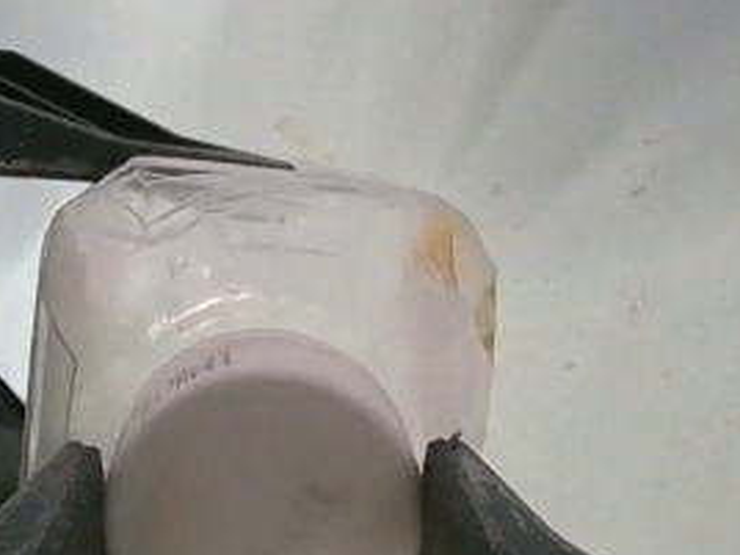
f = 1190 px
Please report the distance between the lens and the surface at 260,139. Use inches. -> around 18.9 in
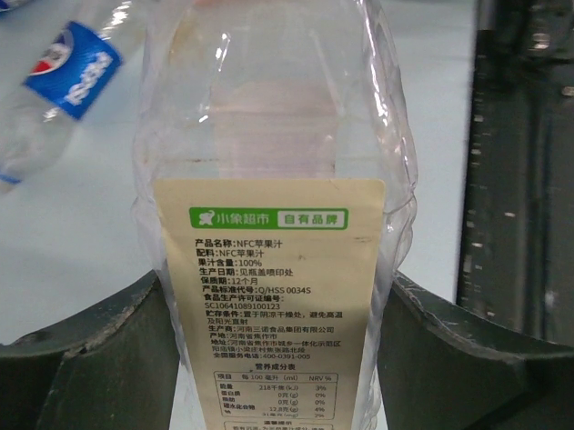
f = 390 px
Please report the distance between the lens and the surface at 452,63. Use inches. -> around 14.7 in
